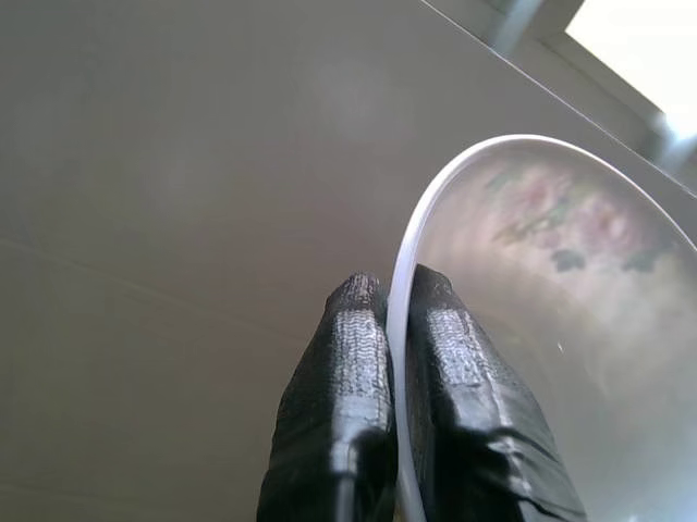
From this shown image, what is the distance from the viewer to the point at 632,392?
162mm

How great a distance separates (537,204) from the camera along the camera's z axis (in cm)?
14.5

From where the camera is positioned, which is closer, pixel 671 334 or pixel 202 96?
pixel 671 334

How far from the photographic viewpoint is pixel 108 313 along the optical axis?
32.6 centimetres

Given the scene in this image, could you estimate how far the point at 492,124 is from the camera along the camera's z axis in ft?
0.98

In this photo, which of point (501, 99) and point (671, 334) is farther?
point (501, 99)

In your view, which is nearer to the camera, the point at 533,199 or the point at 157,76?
the point at 533,199

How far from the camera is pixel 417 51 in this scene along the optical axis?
27.2 centimetres

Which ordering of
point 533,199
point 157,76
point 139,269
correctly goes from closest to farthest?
point 533,199
point 157,76
point 139,269

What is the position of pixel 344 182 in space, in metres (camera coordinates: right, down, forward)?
(-0.003, -0.051, 0.306)

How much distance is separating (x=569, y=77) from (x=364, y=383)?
40.8 centimetres

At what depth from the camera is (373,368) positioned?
6.3 cm

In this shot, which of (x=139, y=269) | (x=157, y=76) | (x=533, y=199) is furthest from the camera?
(x=139, y=269)

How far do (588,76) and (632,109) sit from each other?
0.06 m

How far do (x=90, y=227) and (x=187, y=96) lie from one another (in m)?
0.11

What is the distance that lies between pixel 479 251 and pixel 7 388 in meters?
0.38

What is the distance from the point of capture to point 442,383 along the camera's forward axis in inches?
2.44

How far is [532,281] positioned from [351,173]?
0.558ft

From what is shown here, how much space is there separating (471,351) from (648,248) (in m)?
0.13

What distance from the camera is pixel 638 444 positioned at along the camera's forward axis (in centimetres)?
15.6

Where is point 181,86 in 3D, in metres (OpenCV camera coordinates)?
(-0.100, -0.101, 0.262)

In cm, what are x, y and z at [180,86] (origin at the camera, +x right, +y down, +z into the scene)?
(-10.1, -10.1, 26.2)

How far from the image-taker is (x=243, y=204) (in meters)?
0.30
